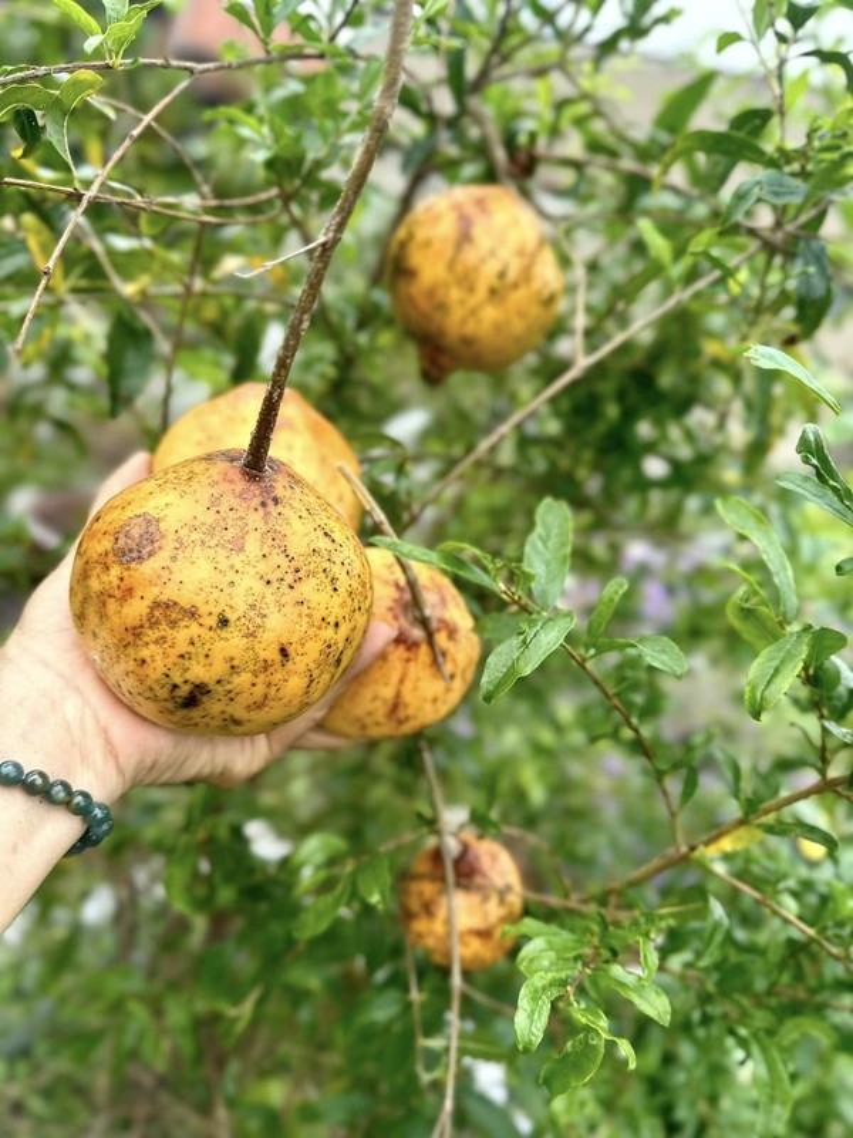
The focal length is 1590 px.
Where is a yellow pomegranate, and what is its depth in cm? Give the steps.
Location: (219, 596)
Edges: (71, 588), (370, 602)
Size in pixels = sqrt((370 - 71)^2 + (602 - 588)^2) = 299 px
Actual size ≈ 9.4 cm
Distance from the camera = focal length * actual size / size in pixels = 1590 * 9.4 / 299 = 50.0 cm
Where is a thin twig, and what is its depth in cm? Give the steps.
Location: (575, 377)
Edges: (407, 519), (757, 246)
Size in pixels = sqrt((757 - 407)^2 + (519 - 246)^2) = 444 px
Actual size ≈ 17.7 cm
Distance from the camera = focal length * actual size / size in pixels = 1590 * 17.7 / 444 = 63.4 cm
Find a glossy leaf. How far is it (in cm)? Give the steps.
Location: (764, 546)
Edges: (732, 497), (795, 615)
Size in pixels = sqrt((795 - 732)^2 + (615 - 497)^2) = 134 px
Actual size ≈ 4.5 cm
Distance from the camera = focal length * actual size / size in pixels = 1590 * 4.5 / 134 = 53.4 cm
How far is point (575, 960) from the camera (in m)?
0.523
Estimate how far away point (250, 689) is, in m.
0.501
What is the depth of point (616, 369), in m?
0.829
